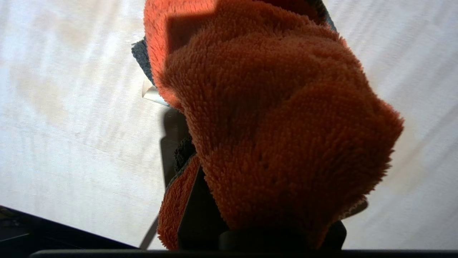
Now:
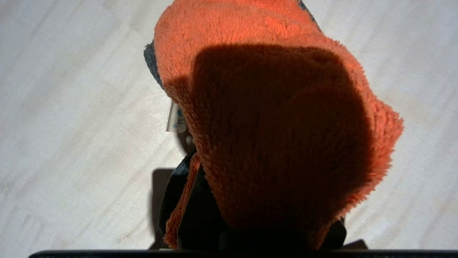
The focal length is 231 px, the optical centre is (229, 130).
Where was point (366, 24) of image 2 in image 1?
out of view
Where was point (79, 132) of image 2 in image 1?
out of view
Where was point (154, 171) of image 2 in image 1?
out of view
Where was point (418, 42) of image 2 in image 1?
out of view
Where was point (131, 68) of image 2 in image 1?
out of view
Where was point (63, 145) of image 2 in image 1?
out of view
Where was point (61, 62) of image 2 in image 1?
out of view
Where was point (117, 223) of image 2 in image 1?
out of view
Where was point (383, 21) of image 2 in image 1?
out of view
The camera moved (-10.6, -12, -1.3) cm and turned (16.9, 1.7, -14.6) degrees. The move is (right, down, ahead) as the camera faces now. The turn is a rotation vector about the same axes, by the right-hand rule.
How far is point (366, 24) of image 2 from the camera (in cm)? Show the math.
In image 1: out of view, so can't triangulate
Estimated depth ≈ 12.9 cm
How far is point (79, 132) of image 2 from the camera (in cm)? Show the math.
In image 1: out of view, so can't triangulate
Estimated depth ≈ 14.1 cm
